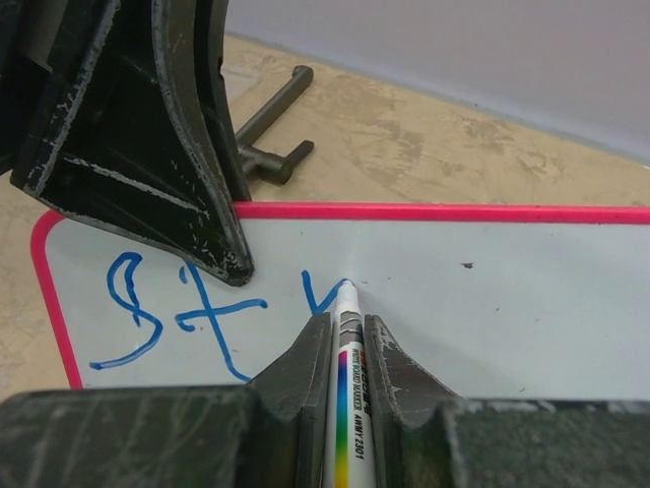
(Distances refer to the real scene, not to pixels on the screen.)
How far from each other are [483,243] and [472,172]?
37.3 centimetres

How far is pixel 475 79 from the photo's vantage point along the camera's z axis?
58.0cm

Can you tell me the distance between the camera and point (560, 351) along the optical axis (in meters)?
0.183

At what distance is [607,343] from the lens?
0.179 m

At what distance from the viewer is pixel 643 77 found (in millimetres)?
464

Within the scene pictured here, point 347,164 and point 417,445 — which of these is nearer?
point 417,445

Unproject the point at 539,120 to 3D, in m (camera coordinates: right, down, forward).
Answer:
(0.283, -0.163, 0.562)

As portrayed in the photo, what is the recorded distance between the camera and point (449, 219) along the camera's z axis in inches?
6.62

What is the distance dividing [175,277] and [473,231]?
123mm

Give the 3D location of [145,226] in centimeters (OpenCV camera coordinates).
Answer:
(-6.7, -0.7, 17.0)

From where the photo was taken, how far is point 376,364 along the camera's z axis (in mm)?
97

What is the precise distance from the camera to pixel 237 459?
37 mm

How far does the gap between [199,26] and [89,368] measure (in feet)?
0.514

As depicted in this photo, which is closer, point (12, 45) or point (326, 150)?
point (12, 45)

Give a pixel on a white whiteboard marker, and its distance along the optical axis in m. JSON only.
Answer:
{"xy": [347, 356], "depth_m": 0.114}

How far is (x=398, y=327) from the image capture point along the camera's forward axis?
0.187 meters

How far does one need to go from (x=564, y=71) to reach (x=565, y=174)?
0.126m
